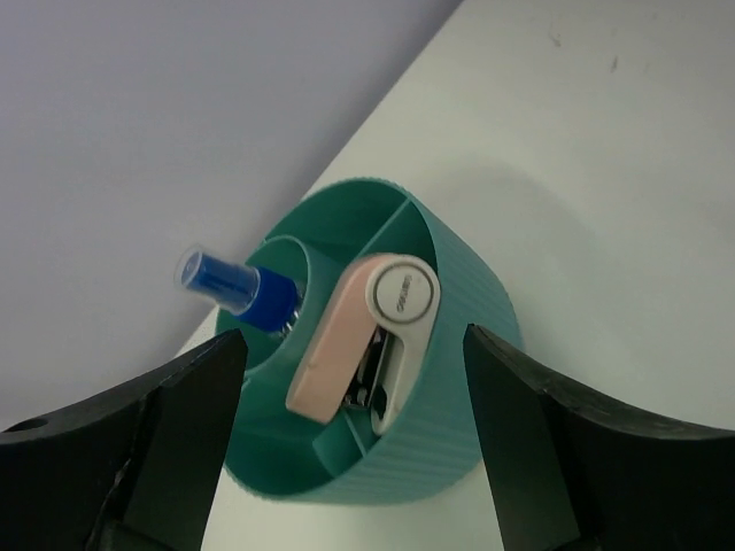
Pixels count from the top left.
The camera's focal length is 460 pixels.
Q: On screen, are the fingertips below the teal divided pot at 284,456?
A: No.
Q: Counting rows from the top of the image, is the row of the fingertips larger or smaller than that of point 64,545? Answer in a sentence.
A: The row number is smaller for the fingertips.
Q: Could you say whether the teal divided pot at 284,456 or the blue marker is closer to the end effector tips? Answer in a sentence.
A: Checking the teal divided pot against the blue marker, the one nearer my gripper is the blue marker.
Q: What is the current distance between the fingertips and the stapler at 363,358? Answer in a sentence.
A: The distance separating the stapler at 363,358 from the fingertips is 1.3 cm.
